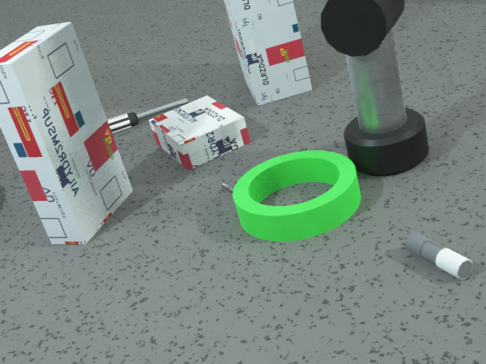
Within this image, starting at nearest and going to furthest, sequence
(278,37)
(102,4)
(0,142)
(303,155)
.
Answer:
(303,155) < (278,37) < (0,142) < (102,4)

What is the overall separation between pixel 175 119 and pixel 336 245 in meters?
0.278

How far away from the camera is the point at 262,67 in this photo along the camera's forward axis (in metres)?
0.814

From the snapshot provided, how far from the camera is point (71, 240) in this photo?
662 mm

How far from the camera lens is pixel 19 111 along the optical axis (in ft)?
1.978

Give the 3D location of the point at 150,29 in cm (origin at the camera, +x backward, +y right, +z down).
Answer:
(-122.1, -14.9, -24.7)

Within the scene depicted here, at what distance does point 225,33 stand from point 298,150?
43.2cm

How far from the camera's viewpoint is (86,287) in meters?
0.599

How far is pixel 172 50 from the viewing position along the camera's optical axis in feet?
3.582

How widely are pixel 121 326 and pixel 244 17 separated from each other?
14.91 inches

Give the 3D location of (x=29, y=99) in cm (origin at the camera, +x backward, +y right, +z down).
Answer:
(-59.7, -16.8, -6.5)

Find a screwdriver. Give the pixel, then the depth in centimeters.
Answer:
(134,117), 86.3 centimeters

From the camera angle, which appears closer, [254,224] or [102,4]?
[254,224]

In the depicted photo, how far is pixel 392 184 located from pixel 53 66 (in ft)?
0.969

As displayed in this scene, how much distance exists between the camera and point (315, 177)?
65.4 cm

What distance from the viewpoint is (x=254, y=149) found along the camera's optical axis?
74.3 cm

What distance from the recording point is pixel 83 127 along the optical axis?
65.9 cm

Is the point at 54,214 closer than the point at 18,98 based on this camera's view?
No
